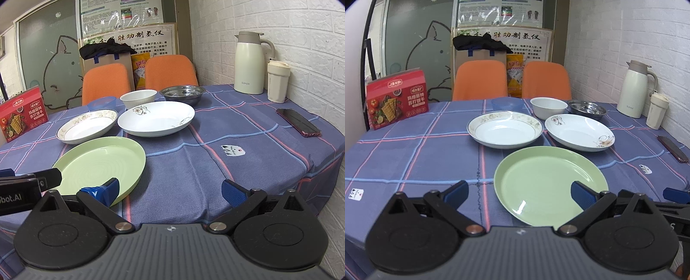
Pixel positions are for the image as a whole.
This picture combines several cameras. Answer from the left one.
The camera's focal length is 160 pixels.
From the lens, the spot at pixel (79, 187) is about 0.219 m away.
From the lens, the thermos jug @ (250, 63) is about 0.507 m away.
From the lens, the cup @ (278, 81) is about 0.434 m away.
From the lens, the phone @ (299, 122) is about 0.324 m away.
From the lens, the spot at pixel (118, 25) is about 1.147 m away.
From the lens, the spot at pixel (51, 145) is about 0.342 m away.
